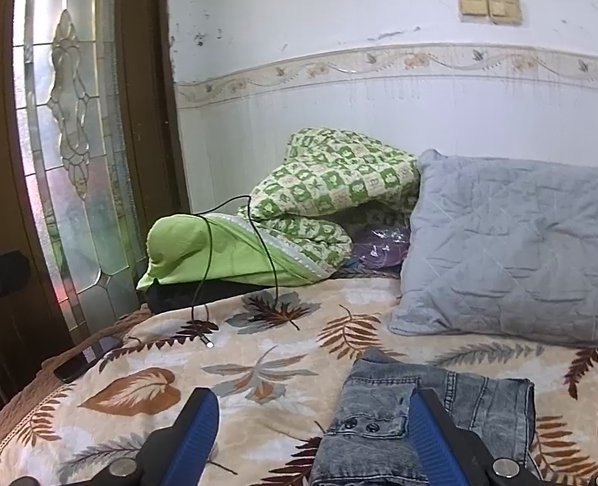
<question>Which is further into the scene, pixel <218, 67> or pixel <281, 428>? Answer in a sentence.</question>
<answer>It would be pixel <218, 67>.</answer>
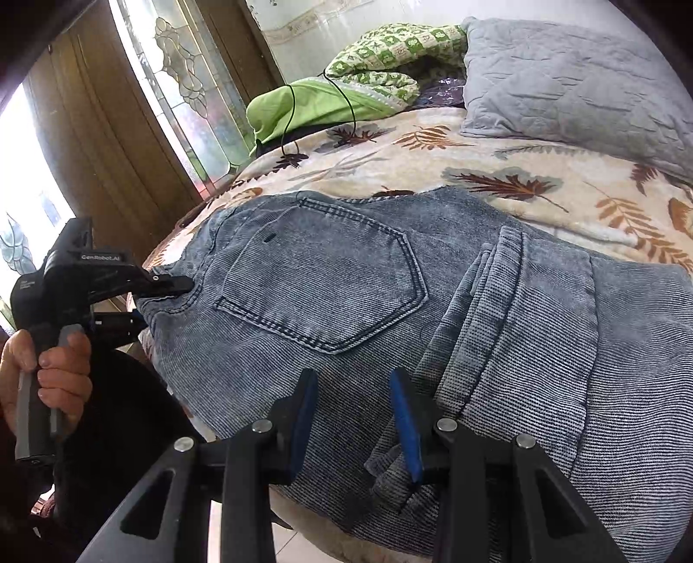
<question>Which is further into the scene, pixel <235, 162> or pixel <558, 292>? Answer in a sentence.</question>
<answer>It would be pixel <235, 162>.</answer>
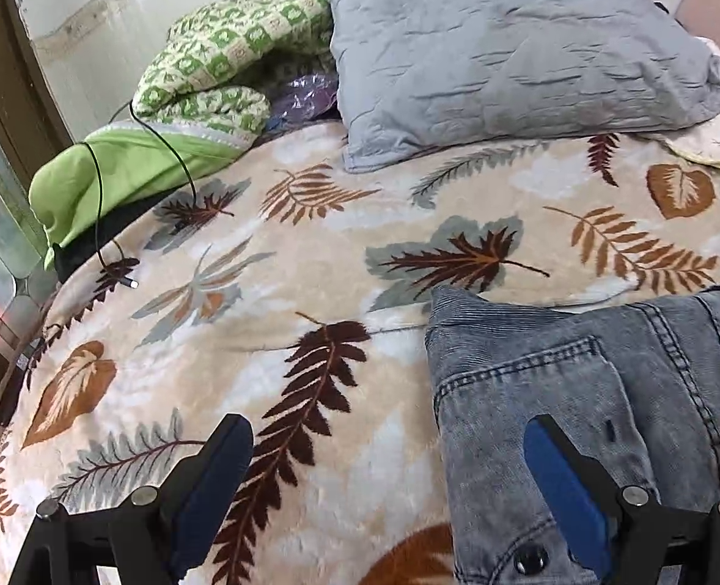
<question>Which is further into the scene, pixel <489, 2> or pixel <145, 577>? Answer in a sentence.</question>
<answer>It would be pixel <489, 2>.</answer>
